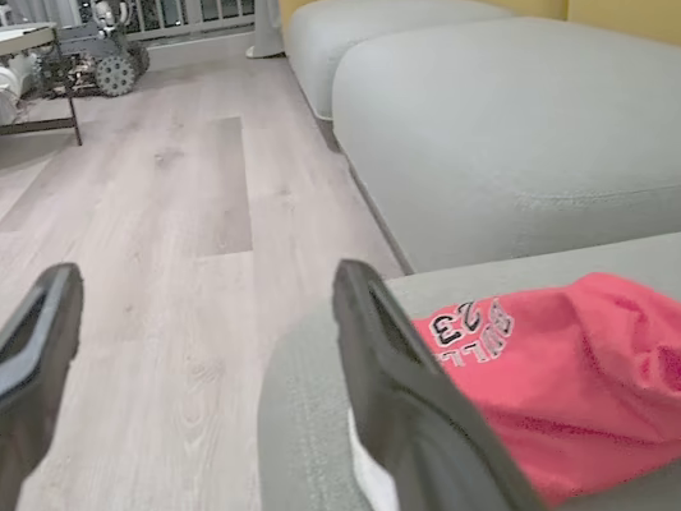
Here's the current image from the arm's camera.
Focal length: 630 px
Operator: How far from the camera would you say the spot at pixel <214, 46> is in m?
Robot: Estimated at 3.65 metres.
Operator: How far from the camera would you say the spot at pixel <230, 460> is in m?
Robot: Estimated at 0.89 metres.
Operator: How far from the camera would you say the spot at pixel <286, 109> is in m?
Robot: Estimated at 2.45 metres.
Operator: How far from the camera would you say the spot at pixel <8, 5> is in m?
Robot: Estimated at 3.01 metres.
